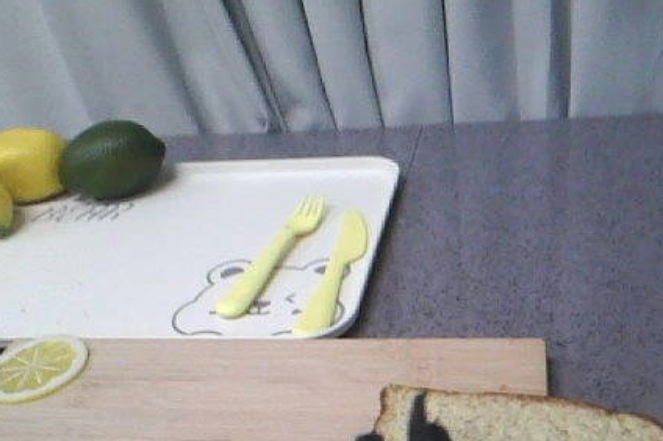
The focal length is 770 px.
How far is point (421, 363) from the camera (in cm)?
42.6
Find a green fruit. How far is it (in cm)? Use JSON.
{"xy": [114, 160], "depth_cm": 64.7}
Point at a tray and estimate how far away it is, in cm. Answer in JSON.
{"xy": [138, 266], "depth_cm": 57.5}
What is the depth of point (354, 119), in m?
0.776
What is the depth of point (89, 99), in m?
0.813
